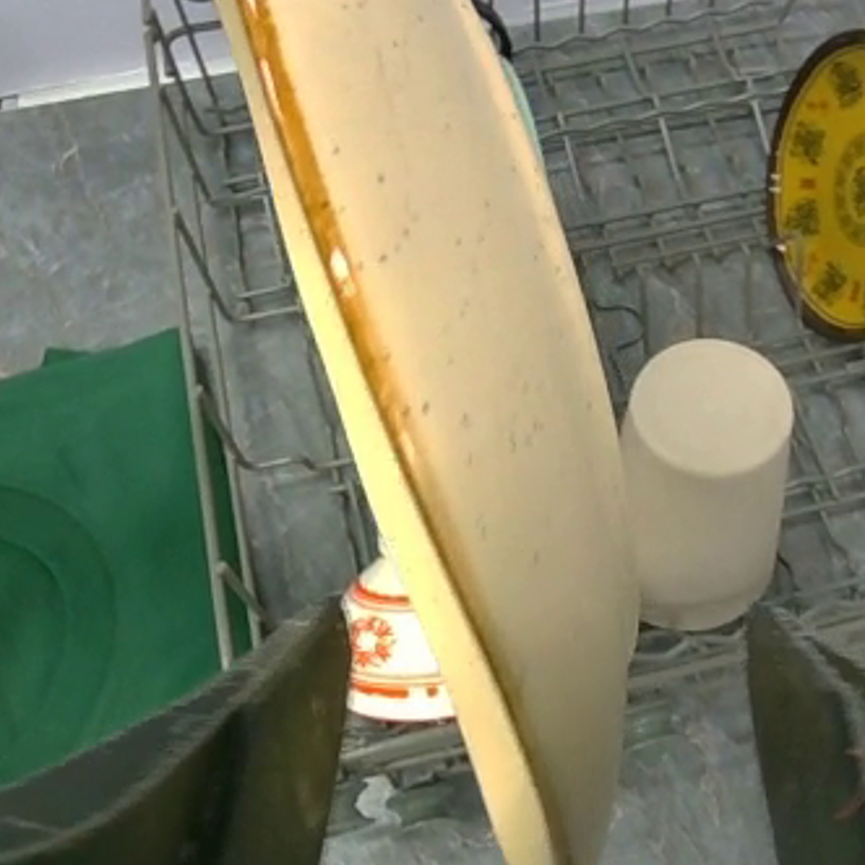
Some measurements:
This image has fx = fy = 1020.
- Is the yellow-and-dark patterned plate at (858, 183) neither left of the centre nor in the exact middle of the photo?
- Yes.
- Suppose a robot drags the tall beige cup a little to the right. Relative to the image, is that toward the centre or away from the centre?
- Away from the centre.
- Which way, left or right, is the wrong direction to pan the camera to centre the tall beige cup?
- Left.
